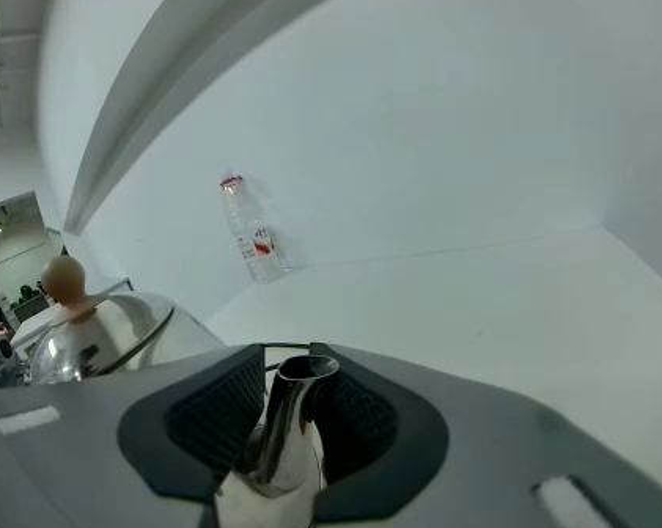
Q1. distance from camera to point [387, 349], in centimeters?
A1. I'd estimate 31 cm.

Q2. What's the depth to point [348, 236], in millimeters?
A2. 532 mm.

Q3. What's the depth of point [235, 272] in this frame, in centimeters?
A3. Looks like 76 cm.

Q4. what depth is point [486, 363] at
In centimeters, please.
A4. Its depth is about 24 cm.

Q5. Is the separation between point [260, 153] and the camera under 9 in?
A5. no

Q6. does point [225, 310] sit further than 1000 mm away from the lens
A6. no

